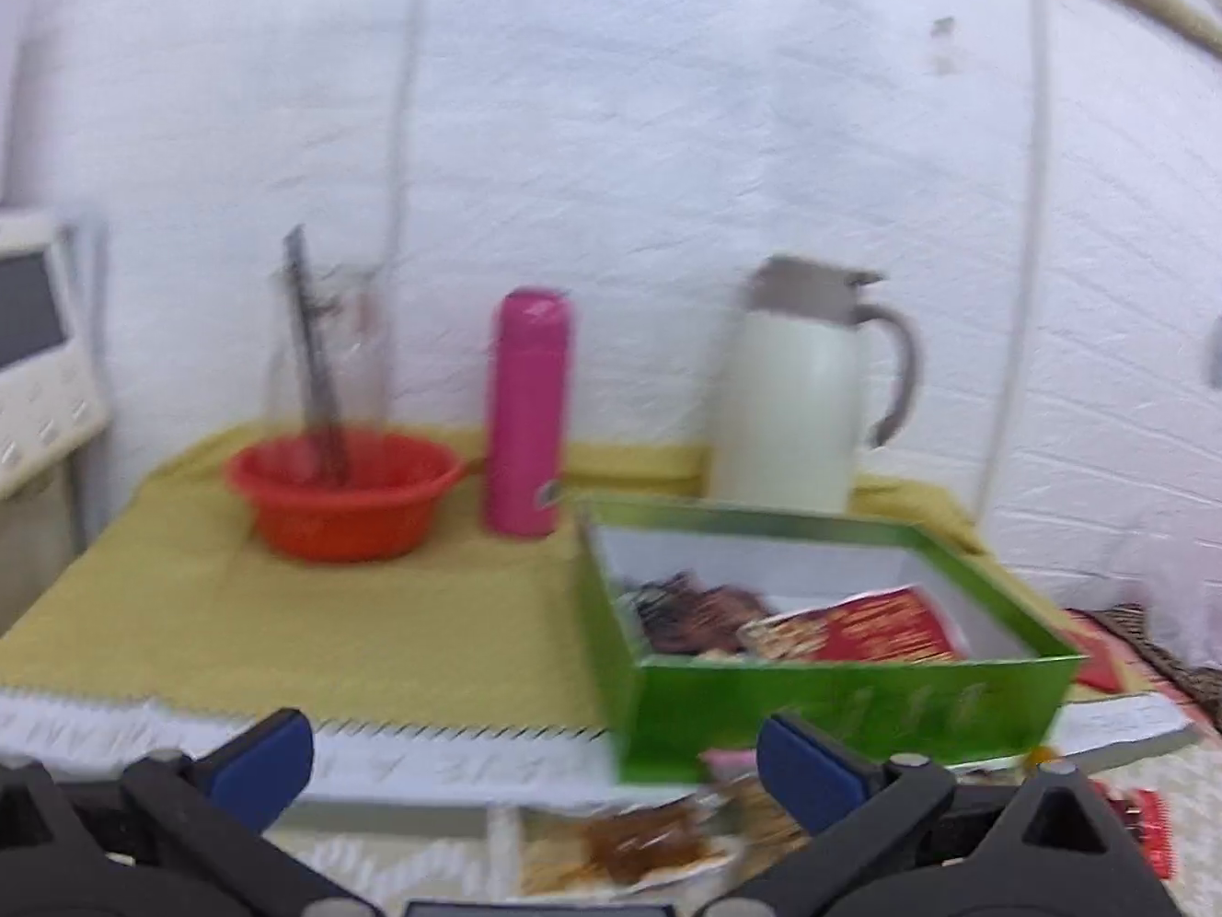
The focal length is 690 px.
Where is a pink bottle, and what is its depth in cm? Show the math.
Location: (528, 355)
Endpoints: (518, 536), (535, 288)
Size in pixels = √((535 - 518)² + (536 - 288)²) = 249 px
Physical size ≈ 19.9 cm
Distance from the camera = focal length · physical size / size in pixels = 690 · 19.9 / 249 = 55.1 cm
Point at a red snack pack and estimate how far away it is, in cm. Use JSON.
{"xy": [886, 626], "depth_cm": 38.1}
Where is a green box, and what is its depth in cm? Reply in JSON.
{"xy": [671, 709], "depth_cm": 28.8}
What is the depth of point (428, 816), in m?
0.275
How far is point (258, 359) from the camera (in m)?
0.573
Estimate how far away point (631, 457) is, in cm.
63.5
